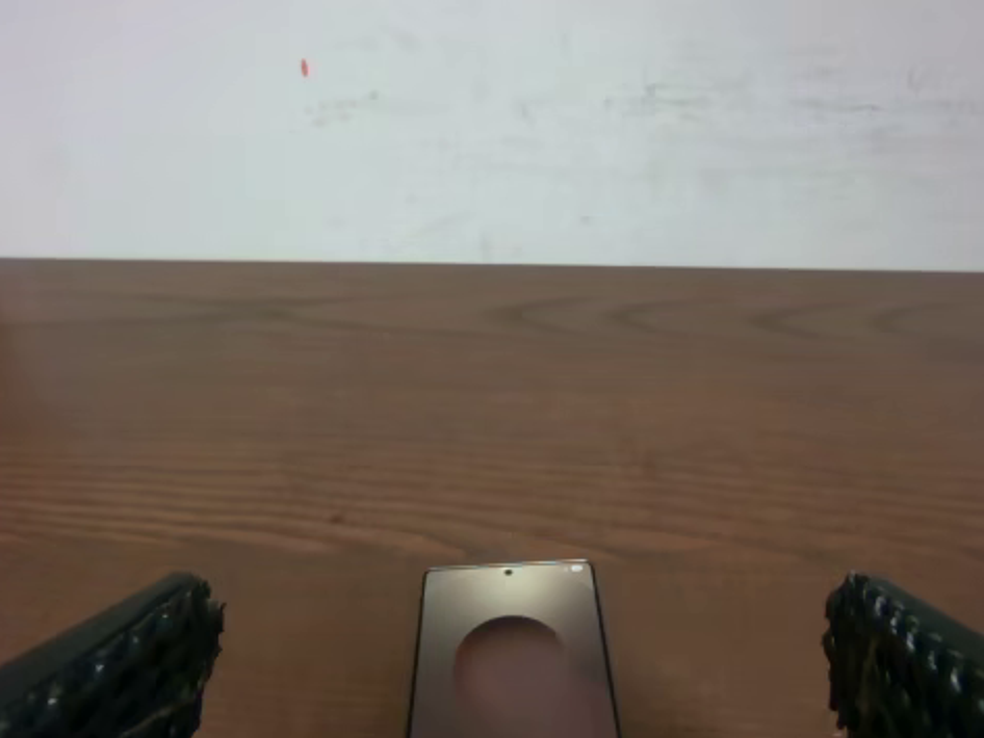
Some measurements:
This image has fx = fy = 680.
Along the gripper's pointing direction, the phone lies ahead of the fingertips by 11.4 cm.
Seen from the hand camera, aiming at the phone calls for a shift down.
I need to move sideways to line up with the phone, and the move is 0.6 cm to the left.
